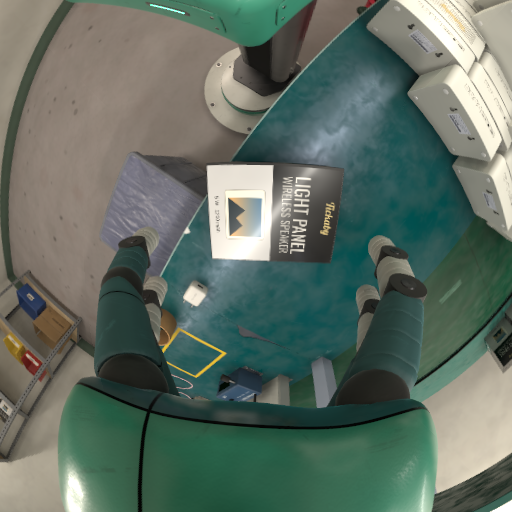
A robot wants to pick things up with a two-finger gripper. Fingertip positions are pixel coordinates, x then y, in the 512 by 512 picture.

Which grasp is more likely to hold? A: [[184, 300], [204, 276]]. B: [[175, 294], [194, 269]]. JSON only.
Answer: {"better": "A", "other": "misses"}

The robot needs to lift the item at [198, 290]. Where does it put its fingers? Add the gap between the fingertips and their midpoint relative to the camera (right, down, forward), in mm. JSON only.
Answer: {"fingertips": [[184, 283], [208, 298]], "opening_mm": 58, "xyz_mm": [-119, 71, 424]}

